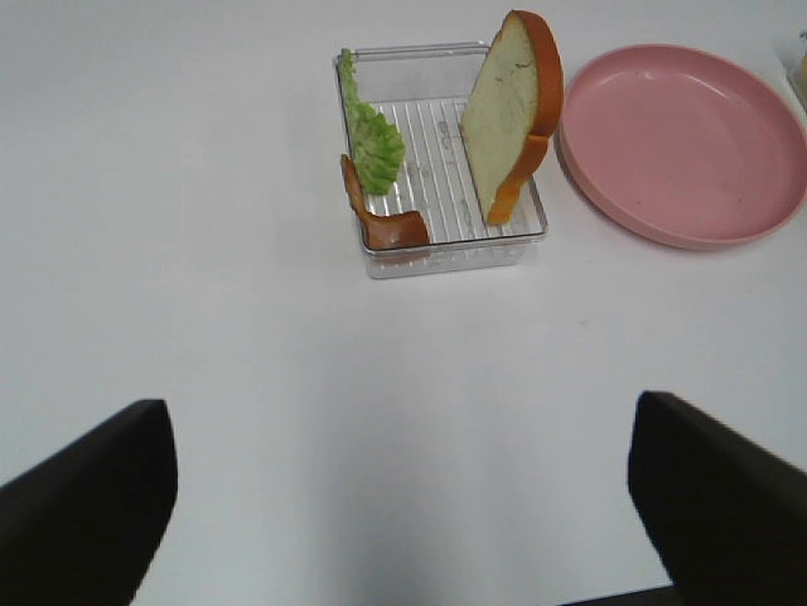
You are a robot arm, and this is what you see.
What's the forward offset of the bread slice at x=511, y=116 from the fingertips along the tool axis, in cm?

About 33.9 centimeters.

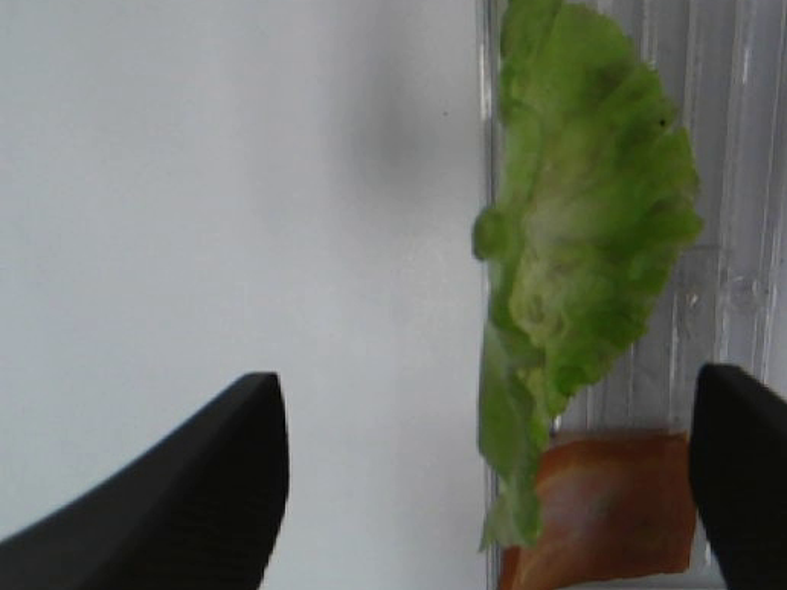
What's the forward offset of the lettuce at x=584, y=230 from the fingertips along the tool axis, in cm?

About 7.3 centimeters.

